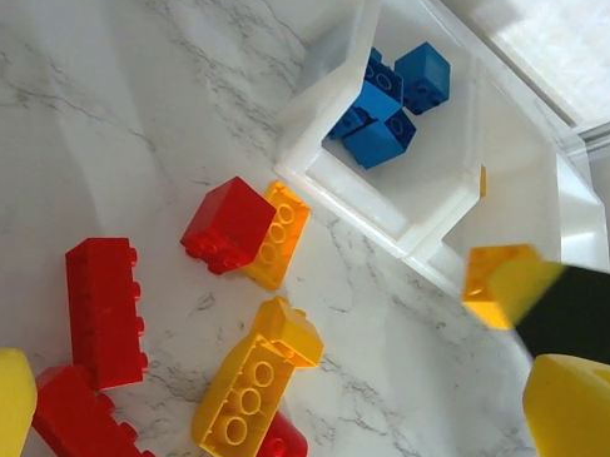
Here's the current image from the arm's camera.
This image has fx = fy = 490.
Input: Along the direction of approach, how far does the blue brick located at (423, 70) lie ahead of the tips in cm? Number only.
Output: 30.8
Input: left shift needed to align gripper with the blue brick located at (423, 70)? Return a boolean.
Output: false
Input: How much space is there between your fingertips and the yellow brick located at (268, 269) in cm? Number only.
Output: 19.9
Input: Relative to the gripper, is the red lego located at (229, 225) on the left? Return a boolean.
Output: true
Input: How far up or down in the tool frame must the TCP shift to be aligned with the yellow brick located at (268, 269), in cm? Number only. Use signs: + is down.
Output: 9.6
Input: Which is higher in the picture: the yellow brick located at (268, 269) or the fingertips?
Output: the yellow brick located at (268, 269)
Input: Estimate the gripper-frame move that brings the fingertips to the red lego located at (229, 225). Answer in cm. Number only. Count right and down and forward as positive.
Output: [-2.7, 5.5, 15.5]
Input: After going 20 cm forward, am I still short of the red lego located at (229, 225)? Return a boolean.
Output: false
